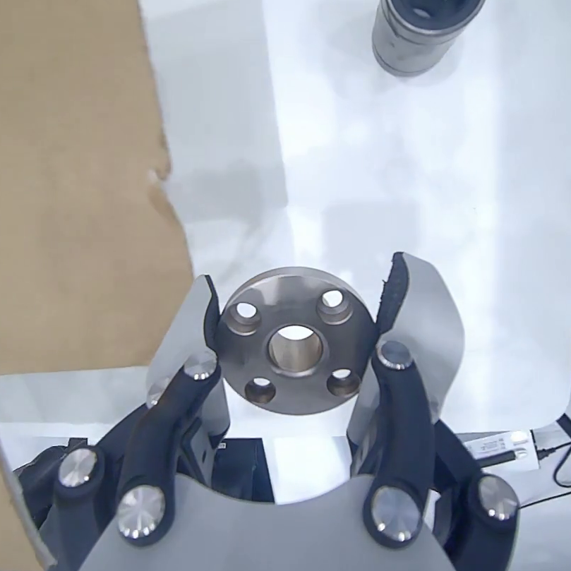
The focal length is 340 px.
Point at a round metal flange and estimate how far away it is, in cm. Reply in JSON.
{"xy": [268, 322], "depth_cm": 10.8}
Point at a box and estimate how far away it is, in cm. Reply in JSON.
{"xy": [8, 144], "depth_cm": 12.3}
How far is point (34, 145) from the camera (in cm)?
12.3
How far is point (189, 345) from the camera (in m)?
0.10
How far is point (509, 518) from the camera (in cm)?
6.0
